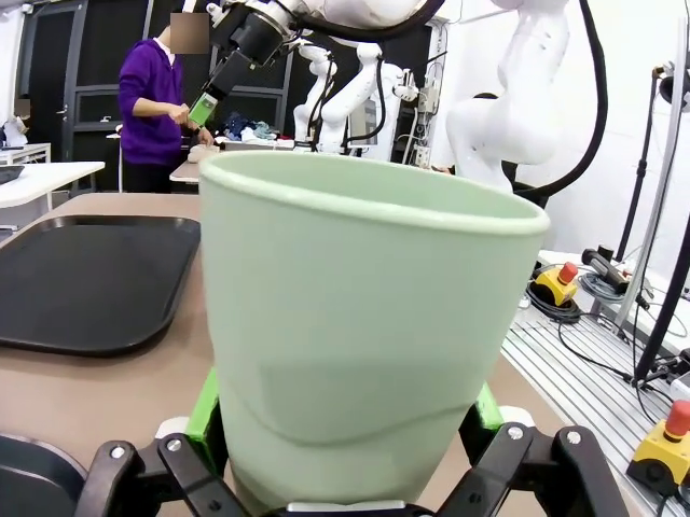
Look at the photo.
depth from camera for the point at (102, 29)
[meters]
3.378m
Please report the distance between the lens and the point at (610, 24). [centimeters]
211.3cm
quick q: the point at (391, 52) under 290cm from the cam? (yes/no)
No
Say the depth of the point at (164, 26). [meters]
3.552m
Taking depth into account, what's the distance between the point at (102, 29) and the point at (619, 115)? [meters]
5.305m
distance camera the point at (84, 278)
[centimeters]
34.5cm
